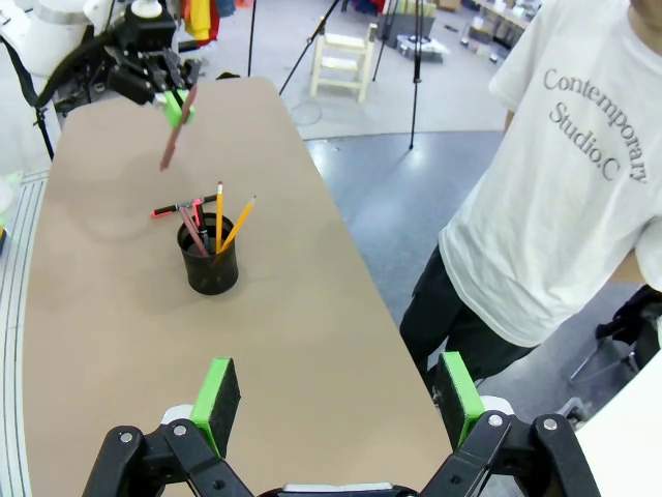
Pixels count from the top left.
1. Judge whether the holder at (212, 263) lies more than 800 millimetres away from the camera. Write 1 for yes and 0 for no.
0
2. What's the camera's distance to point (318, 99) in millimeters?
roughly 2716 millimetres
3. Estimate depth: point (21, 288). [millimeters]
roughly 630 millimetres
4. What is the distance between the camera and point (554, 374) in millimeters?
roughly 1585 millimetres
